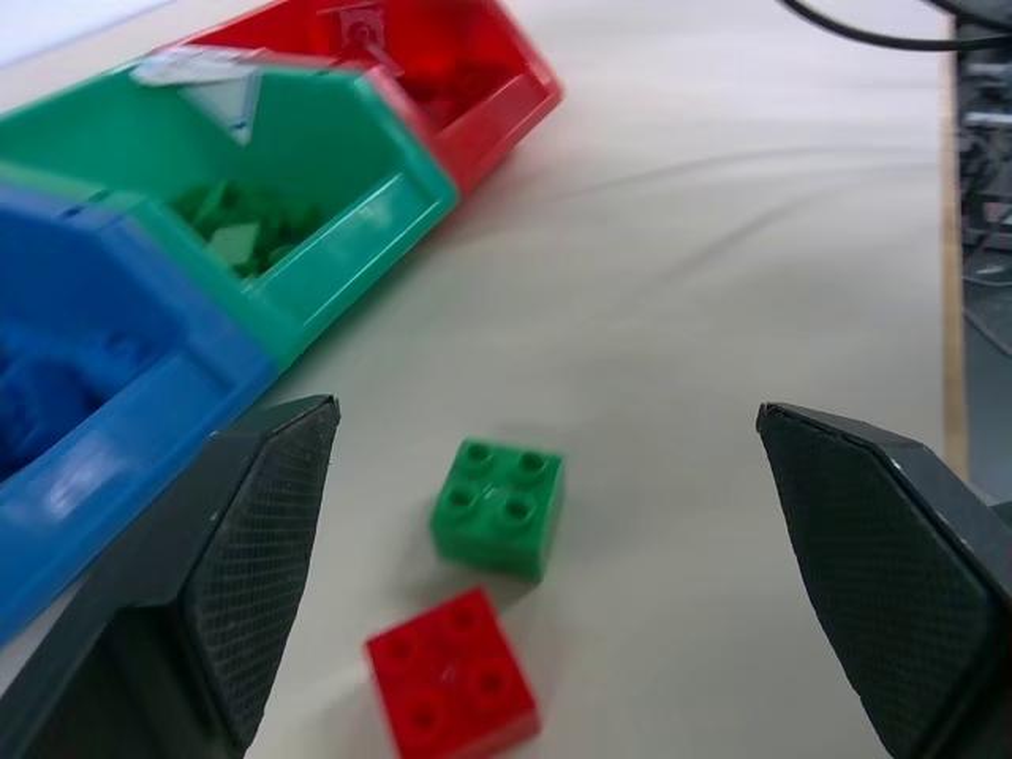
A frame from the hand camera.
which farther the green block at pixel <494, 521> vs the blue block at pixel <120, 351>: the blue block
the red block at pixel <448, 675> range from camera: 14 centimetres
gripper opening for the green block at pixel <494, 521>: 3 centimetres
